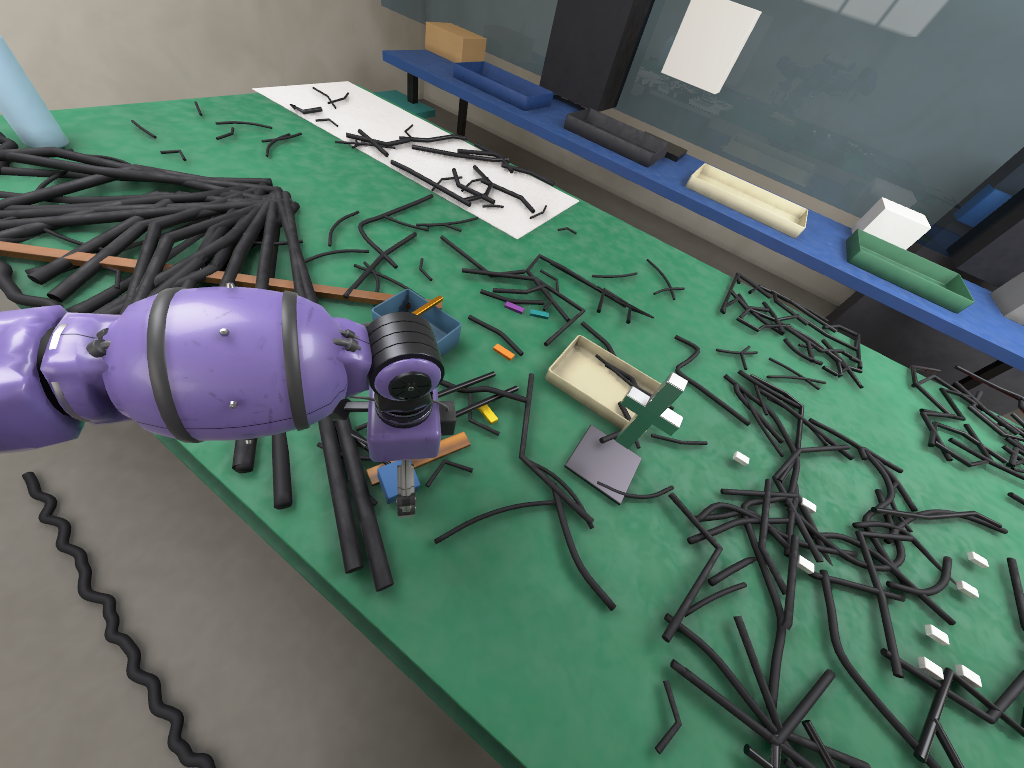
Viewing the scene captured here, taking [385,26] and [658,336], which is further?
[385,26]

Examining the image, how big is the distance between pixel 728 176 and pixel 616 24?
3.496ft

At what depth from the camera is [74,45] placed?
6.538 feet

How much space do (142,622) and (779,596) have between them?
152.1 cm

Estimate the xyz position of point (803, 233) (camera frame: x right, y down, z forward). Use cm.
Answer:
(150.0, -77.5, 186.9)

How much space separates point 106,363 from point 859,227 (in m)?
2.915

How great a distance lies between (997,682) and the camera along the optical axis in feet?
2.010

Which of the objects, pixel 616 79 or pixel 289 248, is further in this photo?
pixel 616 79

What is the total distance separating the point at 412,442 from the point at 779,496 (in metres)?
0.742

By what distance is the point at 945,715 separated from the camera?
563 mm

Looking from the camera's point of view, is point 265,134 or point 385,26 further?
point 385,26

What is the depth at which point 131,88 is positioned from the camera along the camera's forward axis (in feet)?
7.372

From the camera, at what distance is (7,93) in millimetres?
841

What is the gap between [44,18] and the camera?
1.874 metres

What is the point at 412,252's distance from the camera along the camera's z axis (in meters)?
1.001

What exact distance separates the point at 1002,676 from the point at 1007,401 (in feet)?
10.129

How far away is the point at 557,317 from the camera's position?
962 mm

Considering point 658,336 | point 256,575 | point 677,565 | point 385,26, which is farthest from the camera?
point 385,26

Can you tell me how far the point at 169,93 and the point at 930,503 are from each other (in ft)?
13.768

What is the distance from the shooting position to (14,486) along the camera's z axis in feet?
3.607

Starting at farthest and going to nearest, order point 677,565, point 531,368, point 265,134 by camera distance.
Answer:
point 265,134, point 531,368, point 677,565

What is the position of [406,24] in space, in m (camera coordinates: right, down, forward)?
(-0.996, -3.395, 3.429)

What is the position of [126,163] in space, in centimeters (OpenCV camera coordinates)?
(-100.7, -57.6, 94.8)
